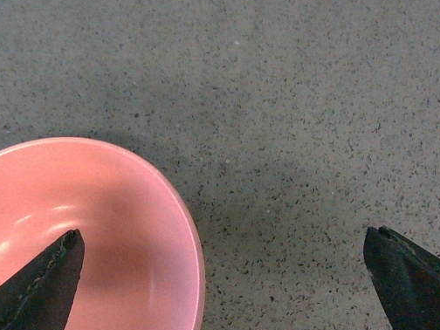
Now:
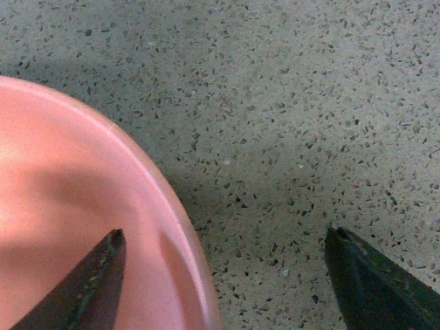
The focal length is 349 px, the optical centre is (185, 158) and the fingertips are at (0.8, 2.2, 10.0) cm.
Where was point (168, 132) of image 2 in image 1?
[183, 182]
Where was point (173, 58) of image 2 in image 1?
[189, 135]
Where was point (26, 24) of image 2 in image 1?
[97, 107]
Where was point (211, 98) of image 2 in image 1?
[212, 162]
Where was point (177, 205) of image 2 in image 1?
[189, 216]
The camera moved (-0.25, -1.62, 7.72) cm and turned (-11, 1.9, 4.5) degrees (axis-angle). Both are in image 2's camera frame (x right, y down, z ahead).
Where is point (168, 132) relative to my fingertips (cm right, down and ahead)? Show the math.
Same point in image 1: (183, 182)
Lens distortion: small
Without the rotation = (183, 182) rotated by (11, -1.9, -4.5) degrees = (171, 115)
Disparity in y = 115 - 132 = -17 px
Pixels from centre = 115 - 158 = -43 px
Depth = (focal length · move down - pixels from centre · move ahead) / disparity = (349 · (-1.62) - (-43) · 7.72) / (-17) = (-565.38 - (-331.96)) / (-17) = -233.42 / (-17) = 13.7 cm
Right of the camera = (x - centre x) · depth / focal length = (168 - 185) · 13.7 / 349 = -0.7 cm
Down from the camera = (y - centre y) · depth / focal length = (132 - 158) · 13.7 / 349 = -1.0 cm
From the fingertips = (right, down, depth) - fingertips = (-0.7, -1.0, 13.7) - (0.8, 2.2, 10.0) = (-1.5, -3.2, 3.7) cm
Would the fingertips close on that exact spot? no
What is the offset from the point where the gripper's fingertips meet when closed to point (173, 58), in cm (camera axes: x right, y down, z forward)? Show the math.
Same point in image 1: (189, 135)
Lens distortion: small
Without the rotation = (189, 135) rotated by (11, -1.9, -4.5) degrees = (173, 66)
Disparity in y = 66 - 58 = 8 px, too small to triangulate
Estimated depth ≈ 15.4 cm
Right of the camera = (x - centre x) · depth / focal length = (173 - 185) · 15.4 / 349 = -0.5 cm
Down from the camera = (y - centre y) · depth / focal length = (58 - 158) · 15.4 / 349 = -4.4 cm
From the fingertips = (right, down, depth) - fingertips = (-0.5, -4.4, 15.4) - (0.8, 2.2, 10.0) = (-1.3, -6.6, 5.4) cm
Would the fingertips close on that exact spot? no
